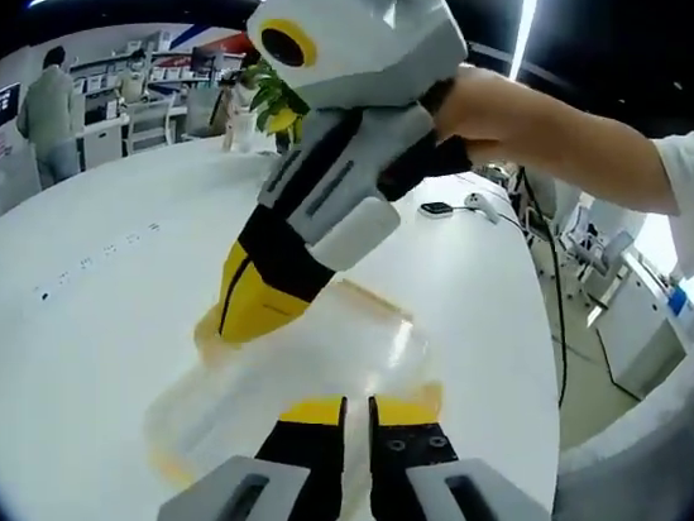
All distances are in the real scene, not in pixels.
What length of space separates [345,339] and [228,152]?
74.3 cm

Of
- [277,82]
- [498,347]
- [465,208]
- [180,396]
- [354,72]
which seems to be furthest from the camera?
[465,208]

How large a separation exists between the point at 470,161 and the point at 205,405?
0.250 metres

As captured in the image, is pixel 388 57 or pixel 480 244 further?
pixel 480 244

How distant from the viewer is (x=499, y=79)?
0.090 metres

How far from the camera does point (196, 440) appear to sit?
0.454 feet

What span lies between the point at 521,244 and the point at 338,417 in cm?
73.7

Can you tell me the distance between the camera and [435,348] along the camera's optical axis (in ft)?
0.881

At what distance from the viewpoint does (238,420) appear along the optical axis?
0.536 ft

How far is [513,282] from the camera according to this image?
1.421 ft

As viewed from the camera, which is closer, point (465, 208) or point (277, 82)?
point (277, 82)

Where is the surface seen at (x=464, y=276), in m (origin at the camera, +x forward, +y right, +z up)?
(0.410, 0.193, -0.025)

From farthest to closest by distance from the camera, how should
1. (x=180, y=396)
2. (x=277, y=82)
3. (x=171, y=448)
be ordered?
1. (x=277, y=82)
2. (x=180, y=396)
3. (x=171, y=448)

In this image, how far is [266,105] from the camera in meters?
0.508

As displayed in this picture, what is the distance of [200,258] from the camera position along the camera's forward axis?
305mm

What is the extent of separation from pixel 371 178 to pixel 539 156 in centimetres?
9.6

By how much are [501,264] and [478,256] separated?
0.057 meters

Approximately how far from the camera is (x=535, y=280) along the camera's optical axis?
0.467 meters

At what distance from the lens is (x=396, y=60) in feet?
0.221

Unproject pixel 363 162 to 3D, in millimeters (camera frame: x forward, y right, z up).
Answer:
(94, 6, 36)

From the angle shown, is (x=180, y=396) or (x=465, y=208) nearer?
(x=180, y=396)

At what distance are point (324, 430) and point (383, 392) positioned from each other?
0.152 meters

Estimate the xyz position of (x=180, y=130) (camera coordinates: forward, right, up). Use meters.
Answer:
(2.079, -1.689, 1.317)
